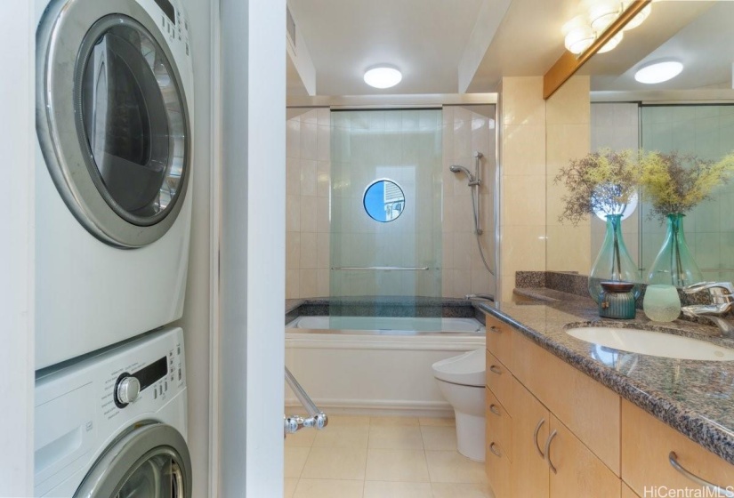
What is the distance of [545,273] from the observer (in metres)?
2.28

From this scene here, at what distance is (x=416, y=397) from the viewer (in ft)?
7.23

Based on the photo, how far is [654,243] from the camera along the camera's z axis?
1.38 metres

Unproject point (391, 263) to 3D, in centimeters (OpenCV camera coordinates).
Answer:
(23, 14, 307)

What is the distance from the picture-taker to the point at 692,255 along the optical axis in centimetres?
118

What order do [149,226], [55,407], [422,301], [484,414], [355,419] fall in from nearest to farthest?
[55,407] → [149,226] → [484,414] → [355,419] → [422,301]

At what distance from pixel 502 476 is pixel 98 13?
5.77ft

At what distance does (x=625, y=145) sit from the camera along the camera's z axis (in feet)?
5.15

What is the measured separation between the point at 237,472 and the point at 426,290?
257cm

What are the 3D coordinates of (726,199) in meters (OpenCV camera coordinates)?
(1.20, -0.16, 1.09)

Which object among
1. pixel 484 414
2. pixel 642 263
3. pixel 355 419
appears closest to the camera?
pixel 642 263

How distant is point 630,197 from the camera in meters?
1.36

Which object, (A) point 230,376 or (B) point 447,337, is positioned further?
(B) point 447,337

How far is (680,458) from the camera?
525 mm

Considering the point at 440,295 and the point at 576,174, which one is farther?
the point at 440,295

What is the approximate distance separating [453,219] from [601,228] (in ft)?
4.92

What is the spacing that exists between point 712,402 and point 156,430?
3.14 ft

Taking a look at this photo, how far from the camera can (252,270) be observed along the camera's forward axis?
556 millimetres

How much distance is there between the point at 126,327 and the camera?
1.86ft

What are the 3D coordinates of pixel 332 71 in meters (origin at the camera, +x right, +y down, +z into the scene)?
(-0.30, -1.52, 2.79)

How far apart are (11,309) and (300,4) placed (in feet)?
7.90

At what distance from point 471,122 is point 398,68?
0.90 m

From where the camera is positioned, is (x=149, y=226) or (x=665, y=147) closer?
(x=149, y=226)
